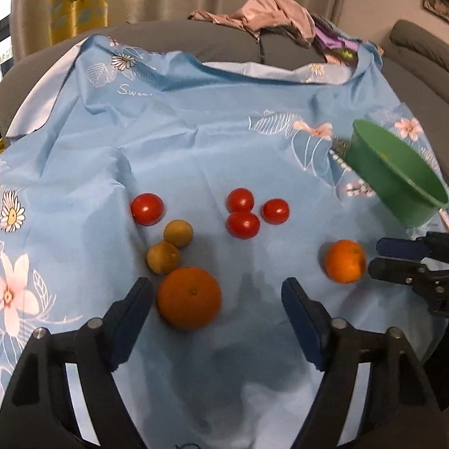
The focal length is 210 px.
Question: To crop the large orange at x=189, y=296 out of the photo while keeping the lone tomato at x=146, y=209, which edge should you trim from: top or bottom?
a. bottom b. top
Answer: a.

Question: Sweeping upward from the bottom border of the picture, would the lone tomato at x=146, y=209 be reached after the large orange at x=189, y=296?
a. yes b. no
Answer: a.

